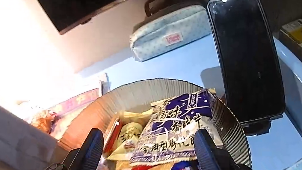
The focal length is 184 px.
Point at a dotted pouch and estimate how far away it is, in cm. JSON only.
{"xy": [169, 31], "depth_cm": 39.3}
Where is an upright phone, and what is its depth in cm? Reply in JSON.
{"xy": [247, 58], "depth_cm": 19.4}
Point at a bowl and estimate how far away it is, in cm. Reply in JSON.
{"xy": [148, 85], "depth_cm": 28.5}
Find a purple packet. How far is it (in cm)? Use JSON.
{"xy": [175, 127], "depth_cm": 19.5}
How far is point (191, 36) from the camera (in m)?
0.404
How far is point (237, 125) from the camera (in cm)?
17.8
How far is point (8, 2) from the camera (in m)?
0.346
